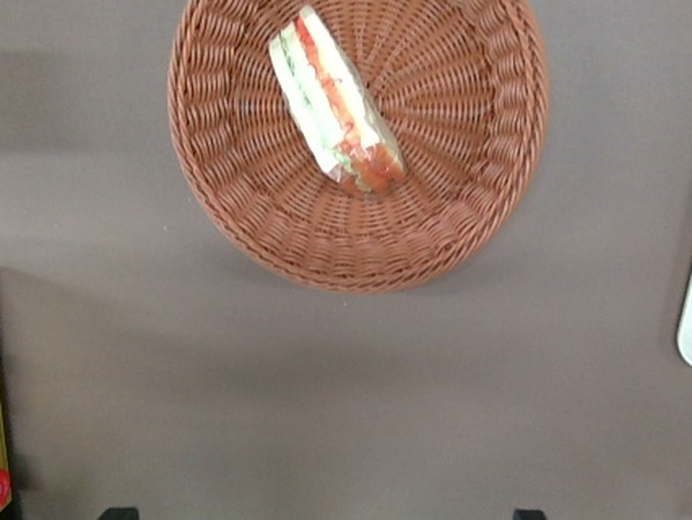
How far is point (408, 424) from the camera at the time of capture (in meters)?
0.61

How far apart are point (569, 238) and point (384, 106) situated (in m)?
0.20

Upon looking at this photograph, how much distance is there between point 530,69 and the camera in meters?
0.47

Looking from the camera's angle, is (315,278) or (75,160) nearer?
(315,278)

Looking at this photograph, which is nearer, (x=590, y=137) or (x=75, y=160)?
(x=590, y=137)

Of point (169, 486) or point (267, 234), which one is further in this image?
point (169, 486)

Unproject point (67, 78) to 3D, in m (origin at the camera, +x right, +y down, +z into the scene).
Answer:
(-0.239, -0.154, 0.570)

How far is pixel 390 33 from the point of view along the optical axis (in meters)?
0.52

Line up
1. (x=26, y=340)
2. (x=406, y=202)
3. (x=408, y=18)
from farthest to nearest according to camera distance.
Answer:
(x=26, y=340), (x=406, y=202), (x=408, y=18)

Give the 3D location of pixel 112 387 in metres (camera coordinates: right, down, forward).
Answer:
(-0.233, 0.129, 0.634)

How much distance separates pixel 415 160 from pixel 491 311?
0.510 ft

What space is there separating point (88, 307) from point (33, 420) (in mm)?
144

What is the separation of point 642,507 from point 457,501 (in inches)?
7.43

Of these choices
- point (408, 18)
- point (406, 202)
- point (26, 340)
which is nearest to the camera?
point (408, 18)

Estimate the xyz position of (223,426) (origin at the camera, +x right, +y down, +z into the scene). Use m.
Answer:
(-0.124, 0.169, 0.632)

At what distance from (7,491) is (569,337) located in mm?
568

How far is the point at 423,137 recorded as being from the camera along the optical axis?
1.759ft

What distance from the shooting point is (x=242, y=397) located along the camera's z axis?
0.62 meters

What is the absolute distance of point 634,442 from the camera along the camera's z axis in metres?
0.59

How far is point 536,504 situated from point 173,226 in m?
0.45

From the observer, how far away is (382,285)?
0.53 meters

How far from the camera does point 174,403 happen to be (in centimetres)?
63.1

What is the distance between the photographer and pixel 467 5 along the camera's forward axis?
1.655ft
